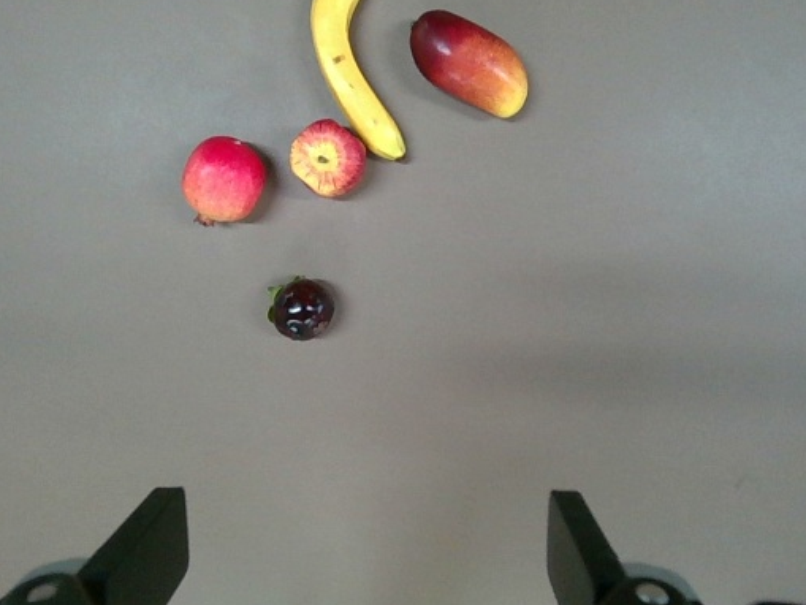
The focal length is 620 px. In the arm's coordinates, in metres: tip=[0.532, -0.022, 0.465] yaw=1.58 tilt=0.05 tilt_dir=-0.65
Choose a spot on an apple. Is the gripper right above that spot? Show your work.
Apple: pixel (326, 157)
Where the gripper would land: (410, 291)
Error right in the picture ≈ -0.071 m
Error up in the picture ≈ 0.131 m
Picture right, in the arm's axes = (cos(yaw), sin(yaw)) = (cos(1.58), sin(1.58)) = (-0.009, 1.000)
Picture up, in the arm's axes = (-sin(yaw), cos(yaw)) = (-1.000, -0.009)
Move = error right * picture right + error up * picture up = -0.071 * (-0.009, 1.000) + 0.131 * (-1.000, -0.009) = (-0.130, -0.072) m
New position = tip + move = (0.532, -0.022) + (-0.130, -0.072) = (0.402, -0.094) m
Length of the move = sqrt((-0.130)^2 + (-0.072)^2) = 0.149 m
Lined up (within 0.02 m)? 0.149 >= 0.02, so no
